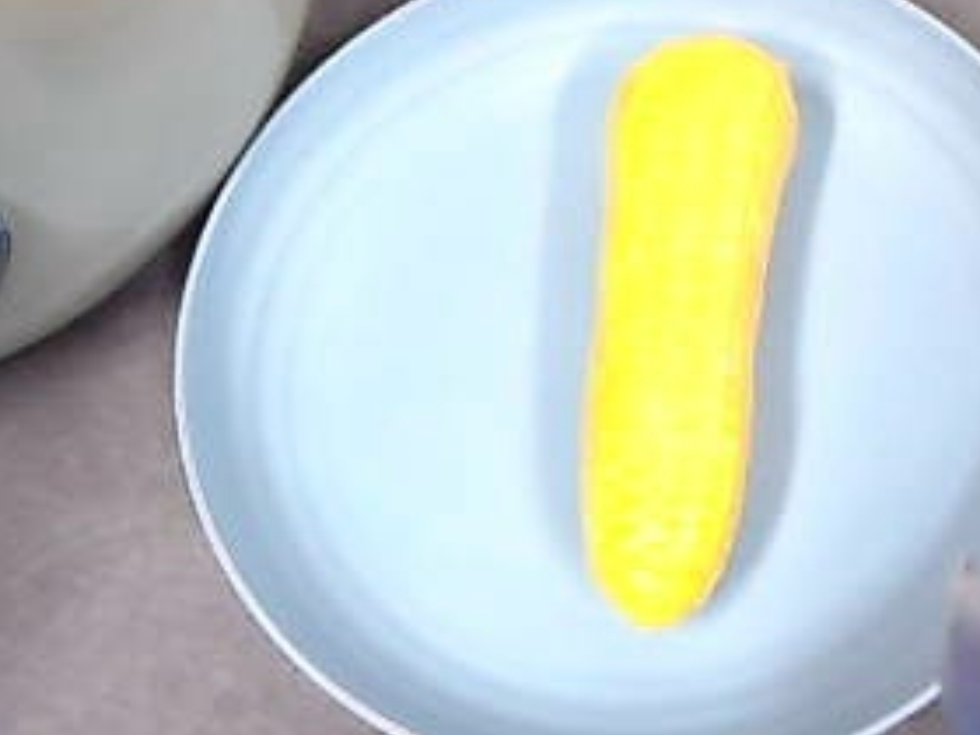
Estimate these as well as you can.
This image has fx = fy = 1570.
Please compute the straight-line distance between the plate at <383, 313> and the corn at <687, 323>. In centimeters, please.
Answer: about 8.3 cm
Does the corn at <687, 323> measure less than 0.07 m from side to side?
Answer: yes
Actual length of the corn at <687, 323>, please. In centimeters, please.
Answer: about 13.0 cm
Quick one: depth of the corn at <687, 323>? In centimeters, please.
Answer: about 32.3 cm
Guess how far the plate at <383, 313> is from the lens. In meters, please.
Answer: about 0.377 m
